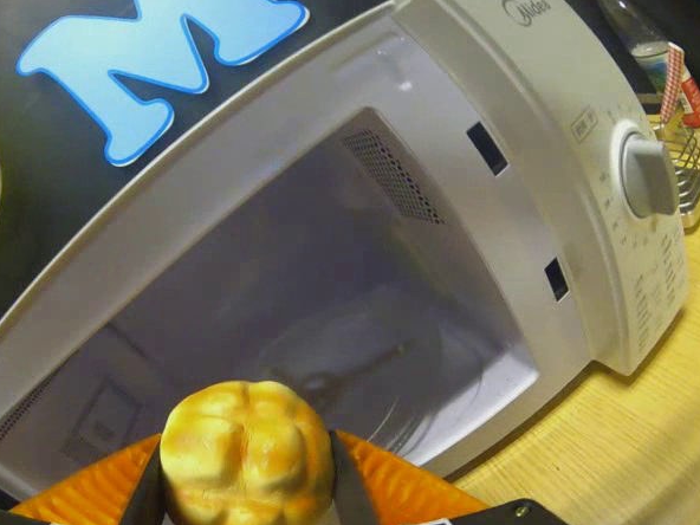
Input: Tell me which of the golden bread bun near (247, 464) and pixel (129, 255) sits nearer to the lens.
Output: the golden bread bun near (247, 464)
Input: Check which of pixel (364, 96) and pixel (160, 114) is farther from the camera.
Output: pixel (160, 114)
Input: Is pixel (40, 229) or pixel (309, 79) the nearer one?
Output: pixel (309, 79)
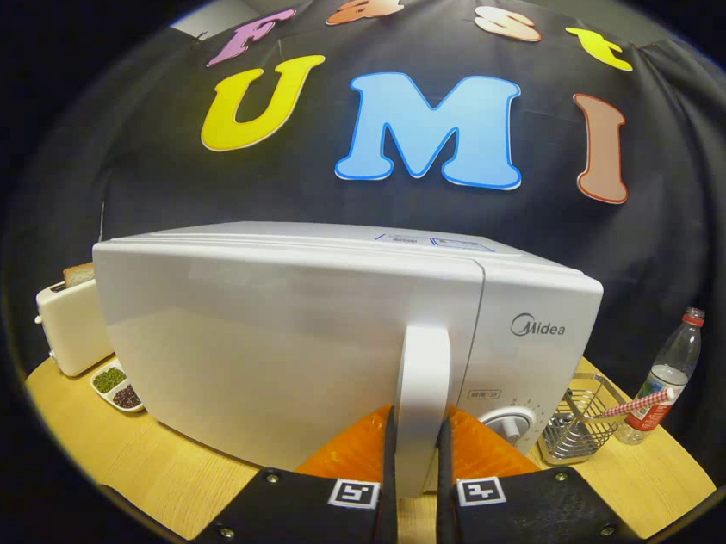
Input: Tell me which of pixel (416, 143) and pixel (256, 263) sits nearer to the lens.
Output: pixel (256, 263)
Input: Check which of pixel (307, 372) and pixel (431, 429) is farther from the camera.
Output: pixel (307, 372)
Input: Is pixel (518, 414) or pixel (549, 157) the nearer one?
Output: pixel (518, 414)
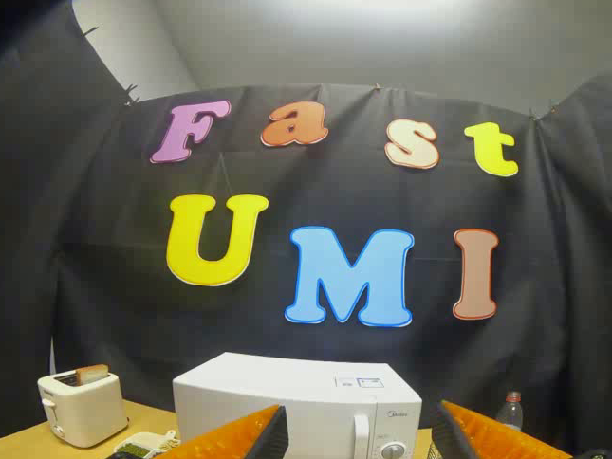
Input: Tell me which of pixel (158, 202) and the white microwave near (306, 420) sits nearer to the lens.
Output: the white microwave near (306, 420)
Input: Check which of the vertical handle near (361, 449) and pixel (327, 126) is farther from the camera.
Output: pixel (327, 126)
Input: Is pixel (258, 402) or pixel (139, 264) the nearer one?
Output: pixel (258, 402)
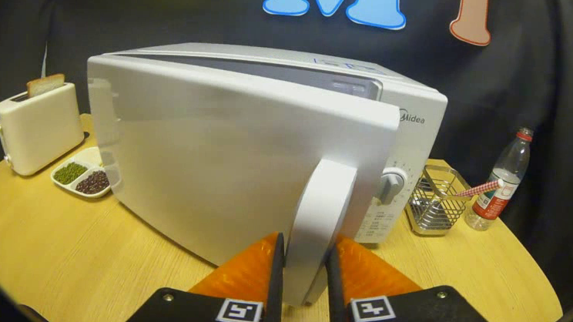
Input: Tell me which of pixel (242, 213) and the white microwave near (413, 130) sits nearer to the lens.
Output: pixel (242, 213)
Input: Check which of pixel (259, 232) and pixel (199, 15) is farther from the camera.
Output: pixel (199, 15)
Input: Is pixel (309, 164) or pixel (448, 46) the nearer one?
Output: pixel (309, 164)
